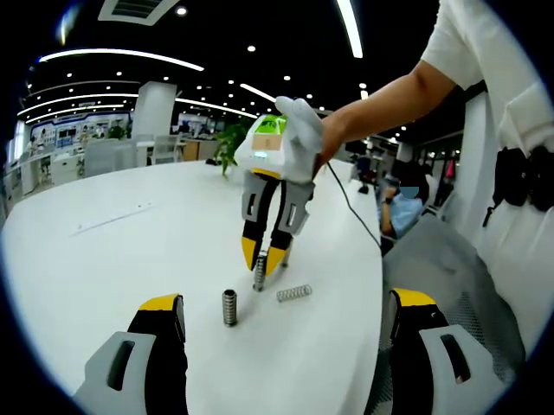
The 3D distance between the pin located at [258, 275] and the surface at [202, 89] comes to six hundred fifty-seven centimetres.
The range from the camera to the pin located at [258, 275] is twenty-four centimetres.
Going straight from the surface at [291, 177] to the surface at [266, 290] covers eighteen centimetres.
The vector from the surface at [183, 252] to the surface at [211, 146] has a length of four hundred seventy-four centimetres.
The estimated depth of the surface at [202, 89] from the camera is four hundred sixty-five centimetres.
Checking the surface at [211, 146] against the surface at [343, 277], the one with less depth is the surface at [343, 277].
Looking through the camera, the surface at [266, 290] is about twenty-six centimetres away.
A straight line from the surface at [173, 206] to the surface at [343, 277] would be forty-seven centimetres long.
